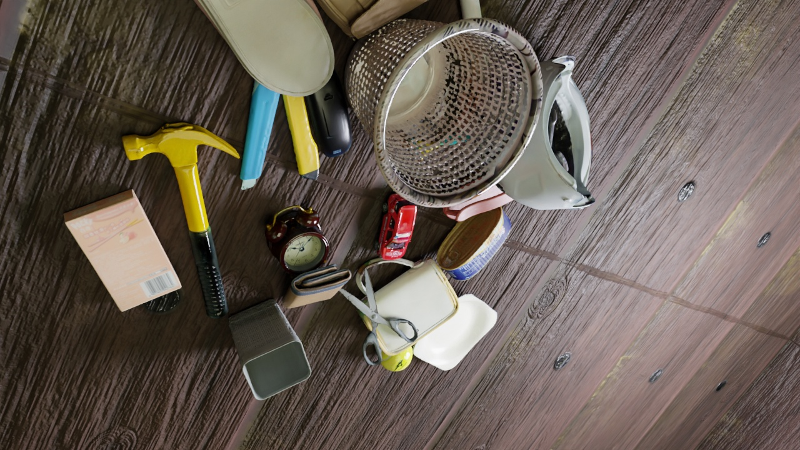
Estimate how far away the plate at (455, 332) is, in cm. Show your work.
Edge pixels: (484, 302), (428, 363)
Physical span parallel to the image plane ≈ 16.4 cm
Span in the image = √((484 - 428)² + (363 - 302)²) = 83 px
Focal length ≈ 570 px
Depth = focal length · physical span / span in the image = 570 · 16.4 / 83 = 112.6 cm
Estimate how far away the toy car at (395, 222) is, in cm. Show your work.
Edge pixels: (399, 195), (384, 259)
Physical span parallel to the image plane ≈ 10.7 cm
Span in the image = √((399 - 384)² + (259 - 195)²) = 66 px
Depth = focal length · physical span / span in the image = 570 · 10.7 / 66 = 92.4 cm
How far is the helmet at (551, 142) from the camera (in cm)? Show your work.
Edge pixels: (542, 61), (550, 209)
Physical span parallel to the image plane ≈ 22.3 cm
Span in the image = √((550 - 542)² + (209 - 61)²) = 148 px
Depth = focal length · physical span / span in the image = 570 · 22.3 / 148 = 85.9 cm
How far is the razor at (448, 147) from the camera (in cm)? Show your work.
Edge pixels: (403, 144), (479, 141)
Physical span parallel to the image plane ≈ 11.8 cm
Span in the image = √((479 - 403)² + (144 - 141)²) = 76 px
Depth = focal length · physical span / span in the image = 570 · 11.8 / 76 = 88.5 cm
